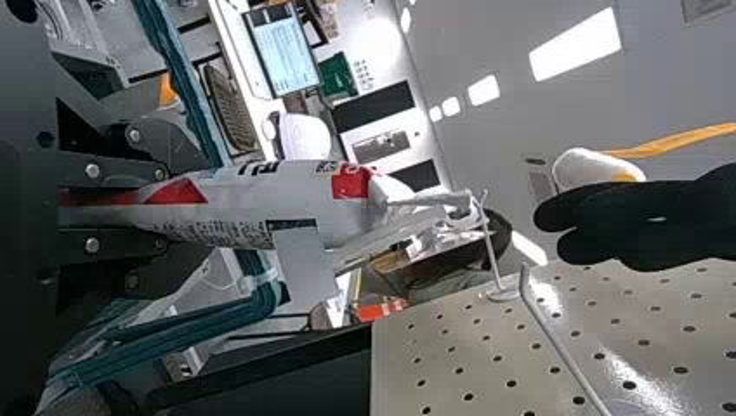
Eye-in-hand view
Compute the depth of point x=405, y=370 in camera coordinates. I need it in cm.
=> 29.5 cm
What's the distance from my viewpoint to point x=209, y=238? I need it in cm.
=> 11.0 cm
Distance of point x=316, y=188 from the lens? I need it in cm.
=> 9.8 cm
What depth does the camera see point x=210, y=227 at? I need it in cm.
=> 10.7 cm
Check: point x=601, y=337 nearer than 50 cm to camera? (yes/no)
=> yes
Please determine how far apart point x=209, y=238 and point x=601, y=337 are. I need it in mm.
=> 262 mm
